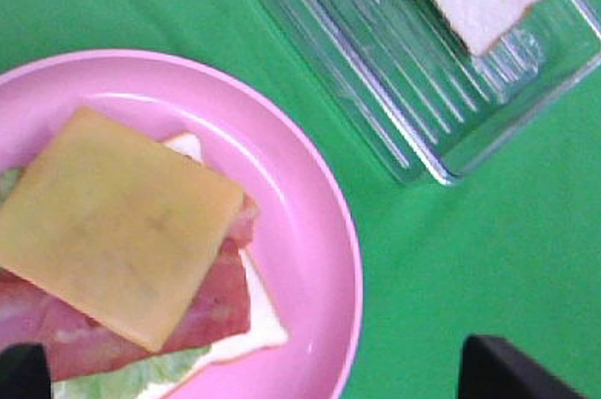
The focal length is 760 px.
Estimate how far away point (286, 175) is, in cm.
36.4
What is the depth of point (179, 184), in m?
0.33
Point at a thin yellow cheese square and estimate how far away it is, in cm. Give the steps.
Position in the image: (112, 221)
Edges: (25, 172), (204, 274)
Span in pixels = sqrt((204 - 25)^2 + (274 - 172)^2) = 206 px
Physical span ≈ 8.7 cm
Depth = focal length * physical span / span in pixels = 760 * 8.7 / 206 = 32.1 cm
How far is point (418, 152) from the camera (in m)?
0.36
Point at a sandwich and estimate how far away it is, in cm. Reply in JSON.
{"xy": [106, 255], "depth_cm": 31.5}
